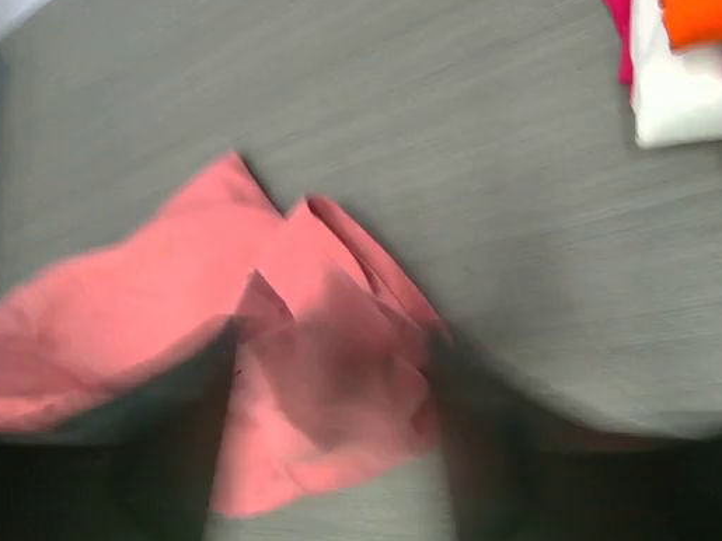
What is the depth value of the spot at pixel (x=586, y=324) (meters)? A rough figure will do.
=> 0.28 meters
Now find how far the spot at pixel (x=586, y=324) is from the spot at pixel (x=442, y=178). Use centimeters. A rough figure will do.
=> 12 centimeters
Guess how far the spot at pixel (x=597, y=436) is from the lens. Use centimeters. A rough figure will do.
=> 7 centimeters
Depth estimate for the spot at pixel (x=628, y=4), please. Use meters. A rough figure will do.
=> 0.28 meters
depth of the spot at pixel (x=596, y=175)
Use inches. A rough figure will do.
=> 11 inches
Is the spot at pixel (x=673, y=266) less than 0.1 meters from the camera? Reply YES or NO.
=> NO
